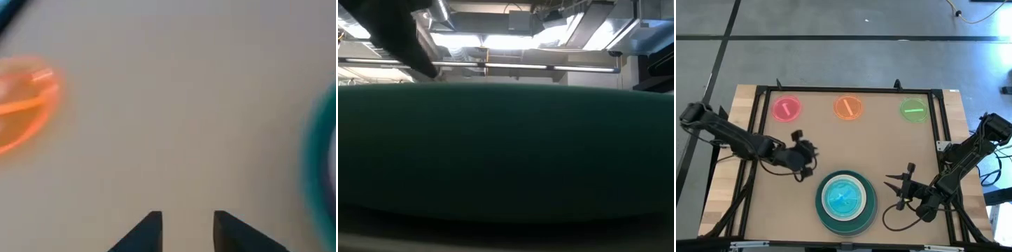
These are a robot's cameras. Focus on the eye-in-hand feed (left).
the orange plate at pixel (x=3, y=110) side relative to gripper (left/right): left
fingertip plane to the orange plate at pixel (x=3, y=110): 278 mm
